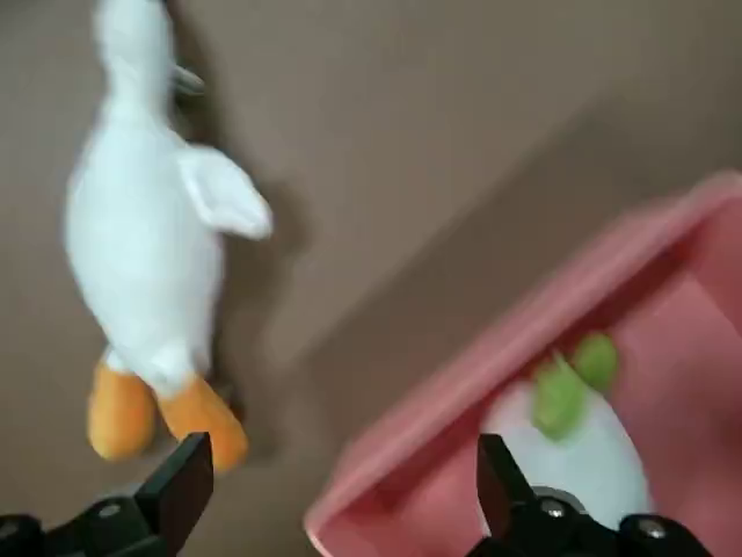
The up/down move of the end effector in its own frame that lines it up with the white plush goose doll located at (153, 197) is 9.2 centimetres up.
In the gripper's forward direction, the gap from the tips to the white plush goose doll located at (153, 197) measures 14.5 centimetres.
Relative to my fingers, the white plush goose doll located at (153, 197) is on my left.
